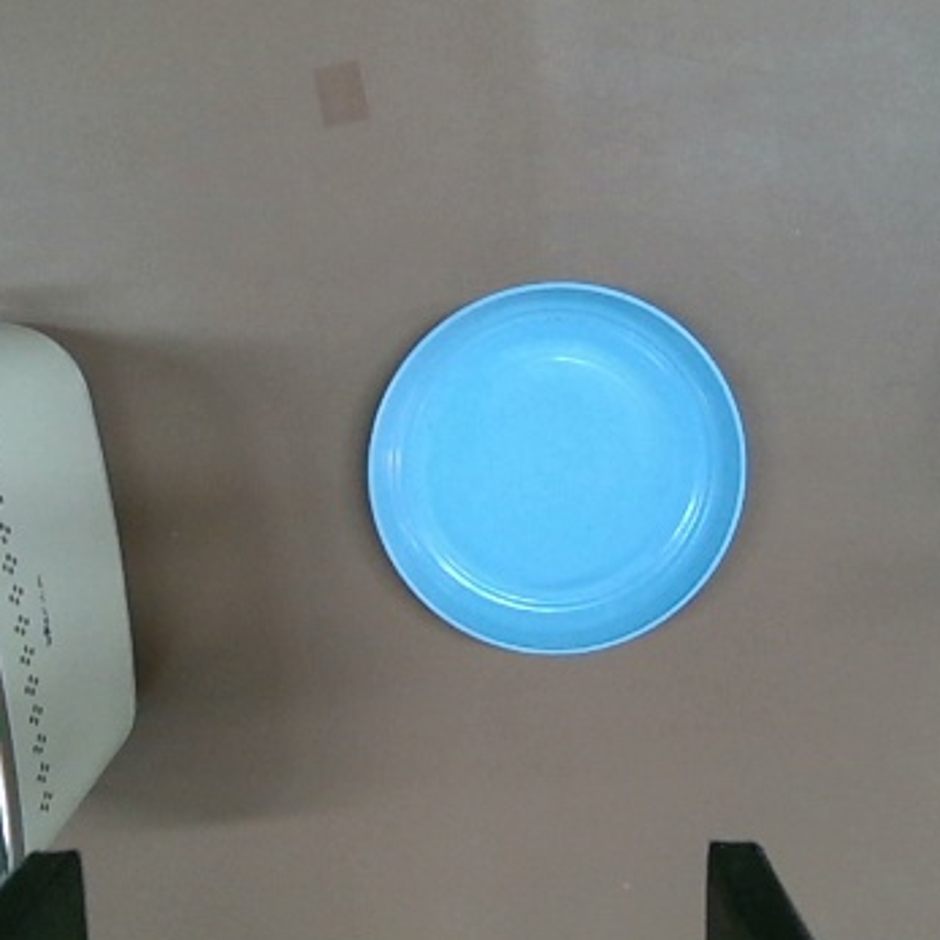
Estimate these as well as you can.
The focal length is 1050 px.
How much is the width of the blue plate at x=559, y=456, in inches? 7.9 inches
